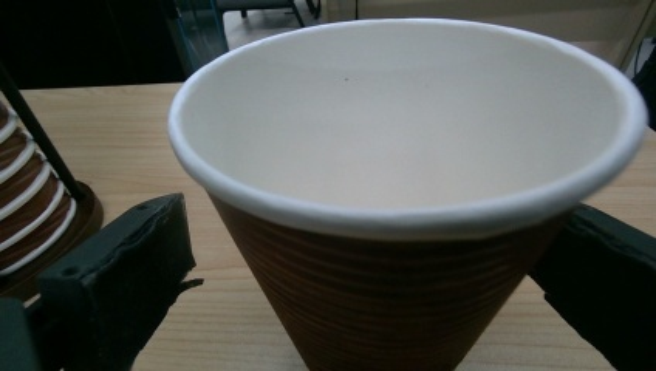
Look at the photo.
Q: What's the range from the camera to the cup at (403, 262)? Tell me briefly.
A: I'd estimate 1.8 inches.
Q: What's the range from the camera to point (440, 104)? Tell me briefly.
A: Roughly 4.5 inches.
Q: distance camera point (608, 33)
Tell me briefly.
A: Its depth is about 52.1 inches.
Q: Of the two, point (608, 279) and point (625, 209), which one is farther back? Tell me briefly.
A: Point (625, 209) is deeper.
